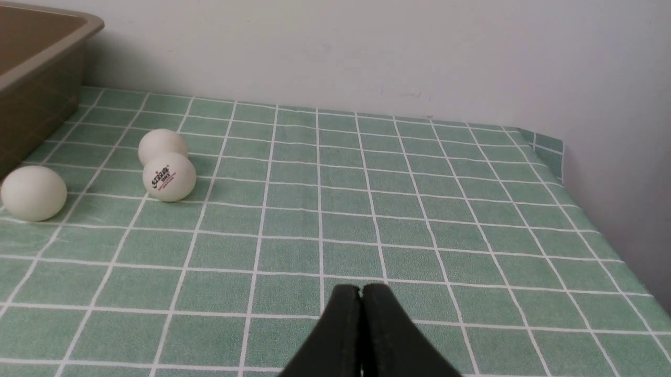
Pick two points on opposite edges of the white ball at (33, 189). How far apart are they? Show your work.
Physical size ≈ 3.9 cm
Opposite edges: (33, 165), (33, 221)
Size in the image = 221 - 165 = 56 px
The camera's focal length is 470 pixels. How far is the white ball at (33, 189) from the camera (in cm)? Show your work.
Distance from the camera = focal length * physical size / size in the image = 470 * 3.9 / 56 = 32.7 cm
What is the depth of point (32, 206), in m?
0.330
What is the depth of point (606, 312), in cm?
34.9
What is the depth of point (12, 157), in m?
0.383
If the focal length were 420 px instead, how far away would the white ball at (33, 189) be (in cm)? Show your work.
Distance from the camera = focal length * physical size / size in the image = 420 * 3.9 / 56 = 29.2 cm
